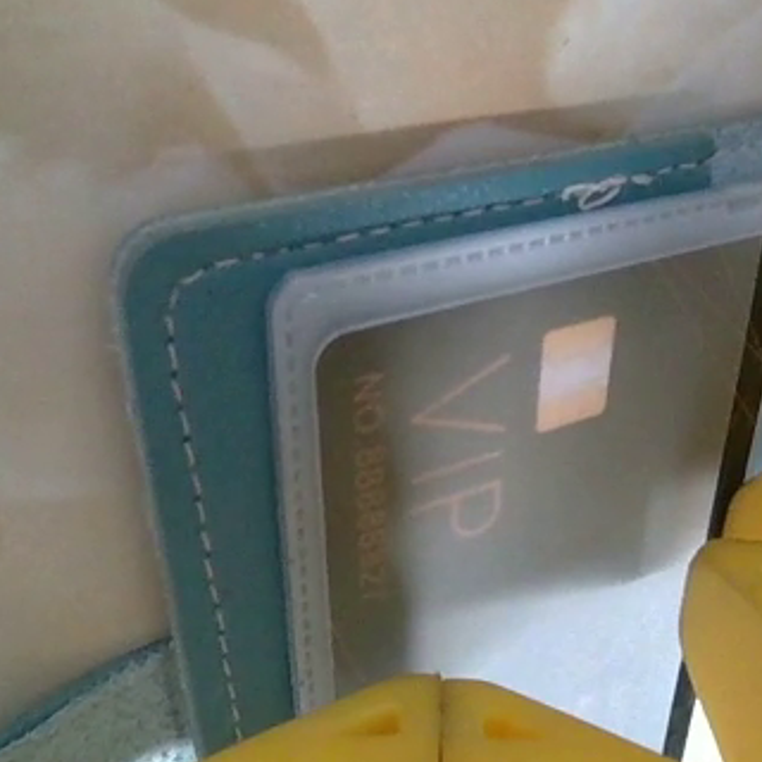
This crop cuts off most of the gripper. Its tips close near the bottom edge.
Q1. In the direction the gripper is pointing, how far off is the dark credit card @ column 522, row 448?
A1. ~1.0 centimetres

Q2. How far do you have to raise or lower the gripper, in its own frame, to point straight at the dark credit card @ column 522, row 448?
A2. Up by 2.6 centimetres

Q3. Looking at the image, does the teal card holder @ column 201, row 401 sit to the right of the end effector?
A3. Nope

Q4. Sideways, where's the dark credit card @ column 522, row 448 compared to the fingertips?
A4. Right by 0.8 centimetres

Q5. What distance separates the teal card holder @ column 201, row 401 from the camera?
A5. ~7.5 centimetres

